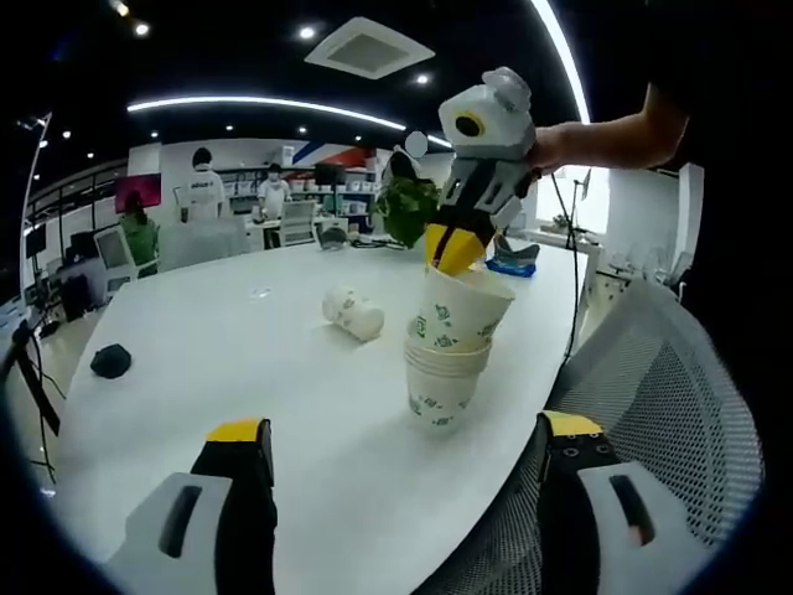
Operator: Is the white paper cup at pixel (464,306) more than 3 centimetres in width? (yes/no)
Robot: Yes
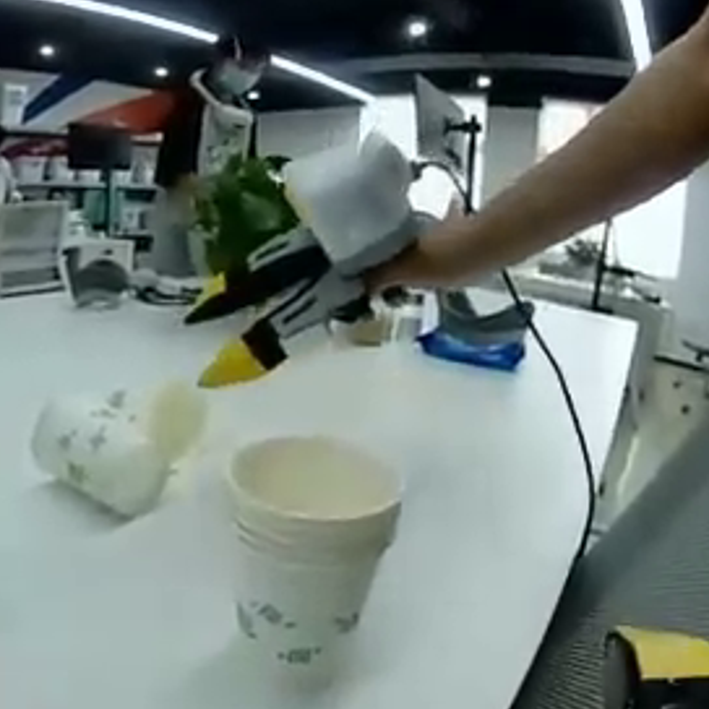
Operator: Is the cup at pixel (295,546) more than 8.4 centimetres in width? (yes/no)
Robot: No
